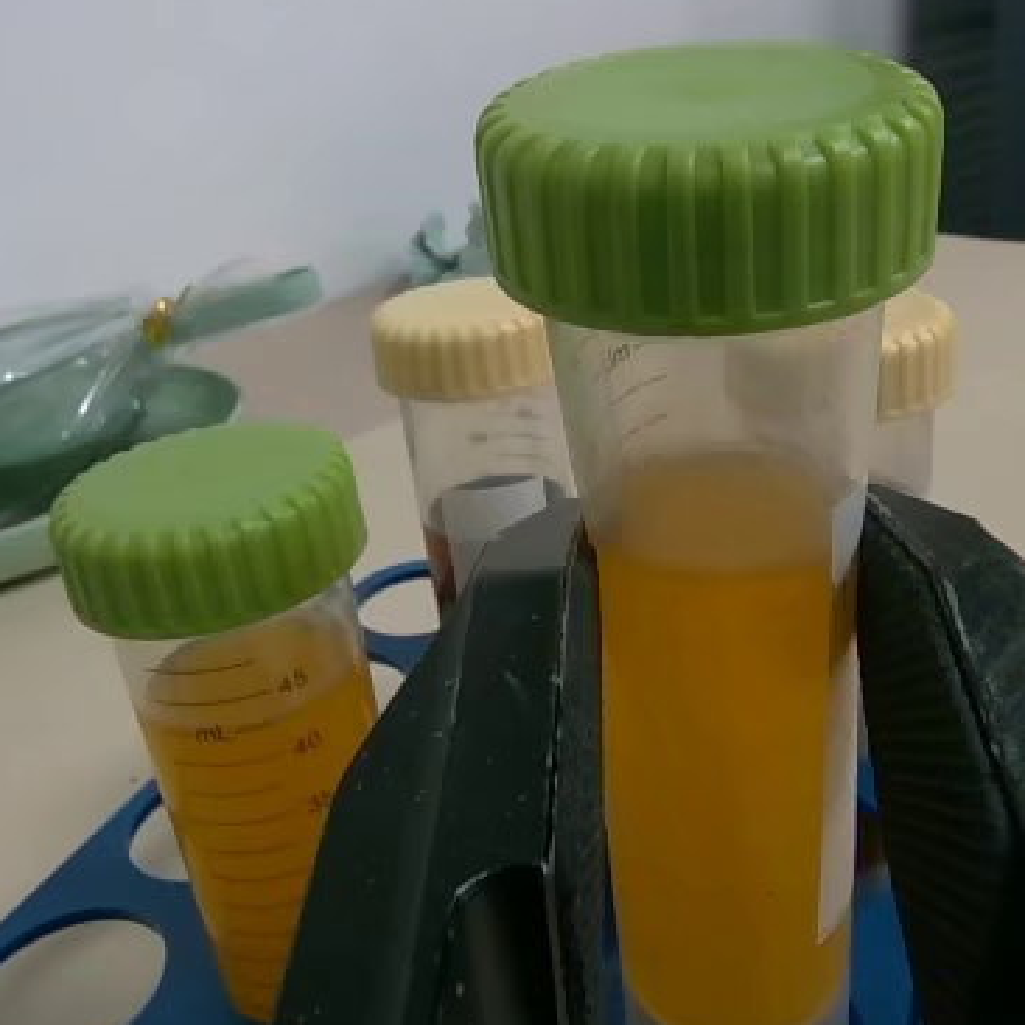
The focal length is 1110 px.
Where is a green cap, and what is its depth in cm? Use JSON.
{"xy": [698, 191], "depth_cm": 6.8}
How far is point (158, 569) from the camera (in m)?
0.12
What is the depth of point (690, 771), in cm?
9.5
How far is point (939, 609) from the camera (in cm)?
7.5
